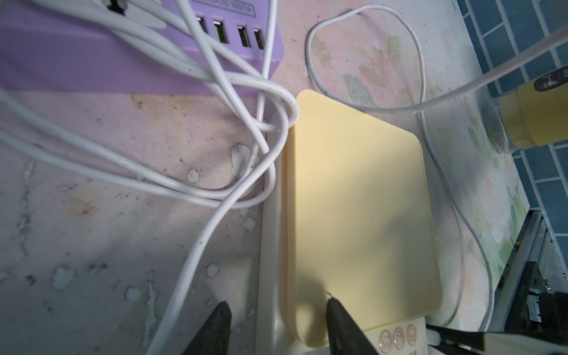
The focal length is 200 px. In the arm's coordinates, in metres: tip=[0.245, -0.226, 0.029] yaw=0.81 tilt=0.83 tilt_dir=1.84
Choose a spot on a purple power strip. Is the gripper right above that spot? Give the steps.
Purple power strip: at (60, 53)
Spot straight below the gripper: (277, 302)
Offset right in the picture ≈ -0.089 m
Offset up in the picture ≈ 0.091 m
Picture right, in the arm's axes = (cos(yaw), sin(yaw)) = (cos(0.81), sin(0.81)) = (0.689, 0.724)
Picture up, in the arm's axes = (-sin(yaw), cos(yaw)) = (-0.724, 0.689)
Move = offset right * picture right + offset up * picture up = -0.089 * (0.689, 0.724) + 0.091 * (-0.724, 0.689) = (-0.127, -0.002) m
Target = tip + move = (0.245, -0.226) + (-0.127, -0.002) = (0.118, -0.228) m
Distance to move = sqrt((-0.127)^2 + (-0.002)^2) = 0.127 m
Lined up (within 0.02 m)? 0.127 >= 0.02, so no
